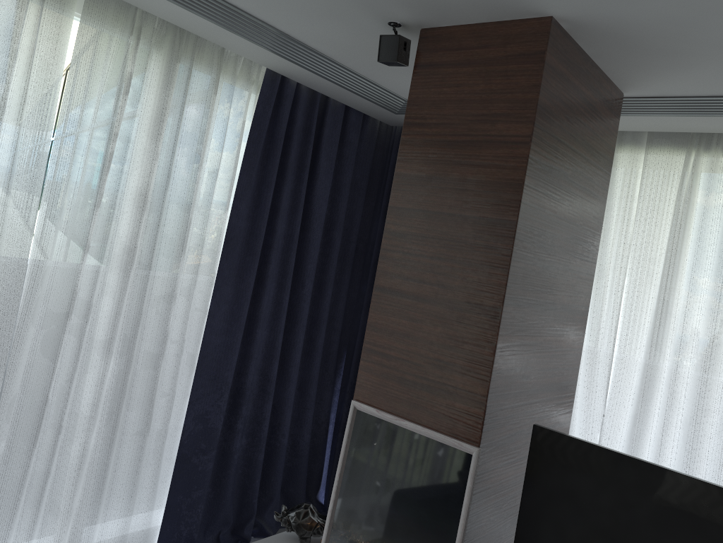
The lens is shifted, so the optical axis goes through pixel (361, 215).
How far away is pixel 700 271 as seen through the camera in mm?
2945

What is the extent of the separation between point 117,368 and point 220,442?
83cm

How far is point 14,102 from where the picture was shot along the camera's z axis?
2.34m

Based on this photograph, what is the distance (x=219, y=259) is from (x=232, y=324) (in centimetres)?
36

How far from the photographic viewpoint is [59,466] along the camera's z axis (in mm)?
2659

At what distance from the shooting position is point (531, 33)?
1989 millimetres

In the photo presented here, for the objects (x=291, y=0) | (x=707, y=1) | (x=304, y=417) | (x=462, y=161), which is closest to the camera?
(x=707, y=1)

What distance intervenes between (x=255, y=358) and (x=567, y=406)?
166 centimetres

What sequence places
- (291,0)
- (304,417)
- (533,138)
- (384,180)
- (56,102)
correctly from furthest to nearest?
(384,180)
(304,417)
(56,102)
(291,0)
(533,138)

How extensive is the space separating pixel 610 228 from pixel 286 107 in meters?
1.81

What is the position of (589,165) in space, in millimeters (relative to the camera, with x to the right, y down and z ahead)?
(861, -188, 2350)

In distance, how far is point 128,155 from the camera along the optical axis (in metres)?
2.75

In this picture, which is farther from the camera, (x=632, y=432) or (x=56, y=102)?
(x=632, y=432)

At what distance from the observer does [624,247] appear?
10.3 ft

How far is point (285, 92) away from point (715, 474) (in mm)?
2734

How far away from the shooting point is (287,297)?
3.47 metres

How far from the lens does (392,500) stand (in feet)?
6.59

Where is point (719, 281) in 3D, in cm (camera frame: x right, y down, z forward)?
(163, 30, 284)

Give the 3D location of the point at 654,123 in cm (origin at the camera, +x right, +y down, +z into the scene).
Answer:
(137, -43, 291)

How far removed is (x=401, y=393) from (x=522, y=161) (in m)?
0.85

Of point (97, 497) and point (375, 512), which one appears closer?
point (375, 512)

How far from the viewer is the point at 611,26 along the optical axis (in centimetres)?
195

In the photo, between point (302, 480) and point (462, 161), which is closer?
point (462, 161)
